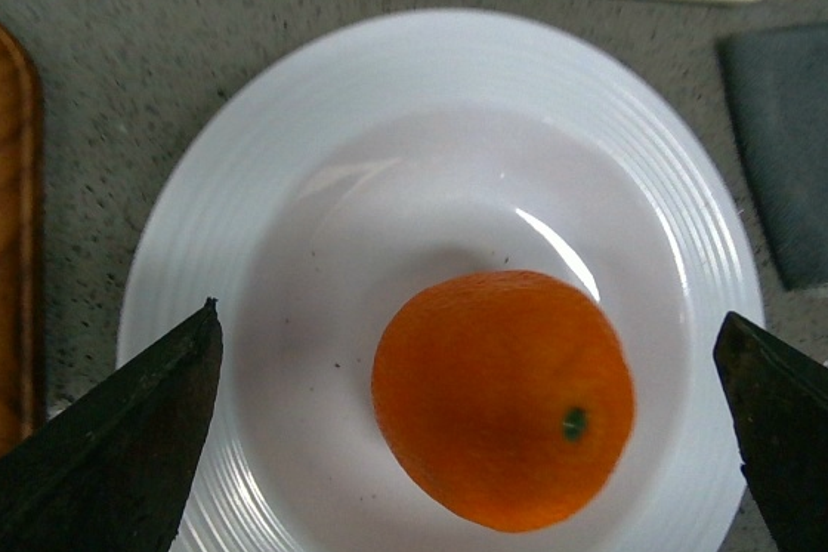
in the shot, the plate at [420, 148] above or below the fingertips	Above.
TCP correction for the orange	Right: 1.2 centimetres, down: 3.4 centimetres.
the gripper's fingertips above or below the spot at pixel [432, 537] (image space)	Above.
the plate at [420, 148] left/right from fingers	Left: 0.6 centimetres.
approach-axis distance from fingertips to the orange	2.2 centimetres.
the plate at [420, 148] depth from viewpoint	20.1 centimetres.
